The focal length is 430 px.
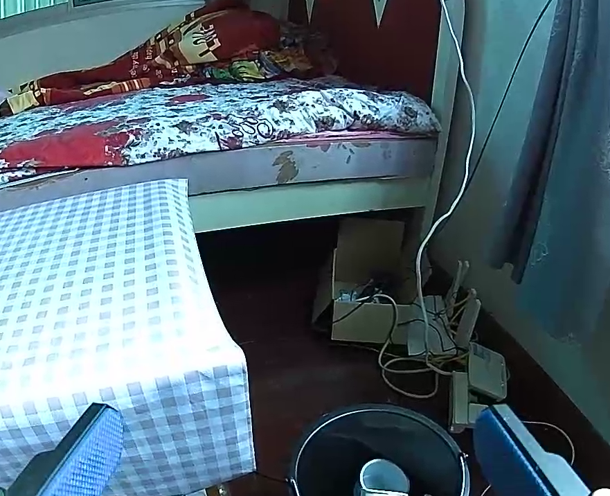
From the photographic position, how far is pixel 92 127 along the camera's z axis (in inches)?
35.91

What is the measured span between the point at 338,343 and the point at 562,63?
818mm

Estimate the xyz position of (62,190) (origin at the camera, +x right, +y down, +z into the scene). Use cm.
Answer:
(-51.8, -13.3, 80.6)

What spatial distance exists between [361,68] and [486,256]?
92.1 cm

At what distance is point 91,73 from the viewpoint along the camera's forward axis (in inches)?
62.96

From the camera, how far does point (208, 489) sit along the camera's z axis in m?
0.563

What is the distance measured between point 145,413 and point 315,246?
107.2cm

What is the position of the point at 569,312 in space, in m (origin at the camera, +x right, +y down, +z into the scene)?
(0.434, 0.096, 0.596)

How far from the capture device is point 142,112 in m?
1.052

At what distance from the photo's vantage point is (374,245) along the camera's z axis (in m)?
1.228

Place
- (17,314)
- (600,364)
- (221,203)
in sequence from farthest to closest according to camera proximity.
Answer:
1. (221,203)
2. (600,364)
3. (17,314)

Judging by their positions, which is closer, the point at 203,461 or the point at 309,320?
the point at 203,461

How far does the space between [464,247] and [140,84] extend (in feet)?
4.318

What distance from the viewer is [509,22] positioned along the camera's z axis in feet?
2.713

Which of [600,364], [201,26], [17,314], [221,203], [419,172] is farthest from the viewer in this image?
[201,26]

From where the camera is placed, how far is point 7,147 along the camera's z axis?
81.7cm

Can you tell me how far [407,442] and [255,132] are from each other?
27.67 inches

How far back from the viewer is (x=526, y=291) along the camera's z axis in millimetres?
701

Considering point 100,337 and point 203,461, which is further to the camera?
point 203,461

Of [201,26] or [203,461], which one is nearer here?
[203,461]

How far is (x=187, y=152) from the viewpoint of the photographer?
875mm

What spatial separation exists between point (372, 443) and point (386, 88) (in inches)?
42.25

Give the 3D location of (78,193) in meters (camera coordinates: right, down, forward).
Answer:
(-0.486, -0.126, 0.824)
